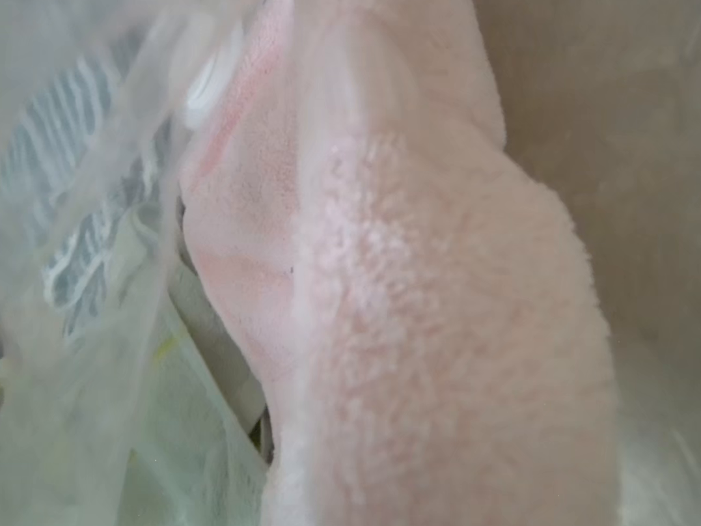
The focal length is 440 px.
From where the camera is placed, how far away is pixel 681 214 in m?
0.102

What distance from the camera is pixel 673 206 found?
103mm

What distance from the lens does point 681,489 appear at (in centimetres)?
10.9

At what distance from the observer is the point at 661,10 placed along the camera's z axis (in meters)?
0.100

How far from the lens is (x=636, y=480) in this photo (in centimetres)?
11.6

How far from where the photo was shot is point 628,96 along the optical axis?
107 mm

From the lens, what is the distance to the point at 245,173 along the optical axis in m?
0.159

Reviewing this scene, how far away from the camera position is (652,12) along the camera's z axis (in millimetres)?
102

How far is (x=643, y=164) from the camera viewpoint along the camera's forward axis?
0.107 metres
